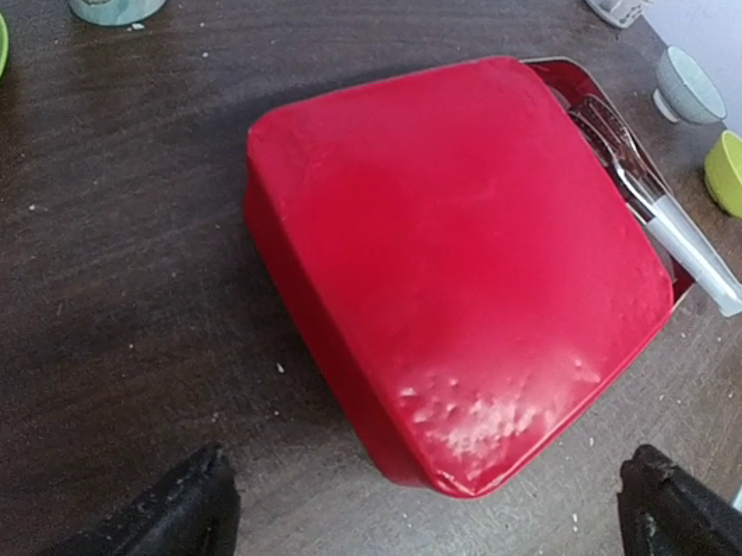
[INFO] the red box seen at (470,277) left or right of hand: right
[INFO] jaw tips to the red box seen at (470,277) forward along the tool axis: 10.6 cm
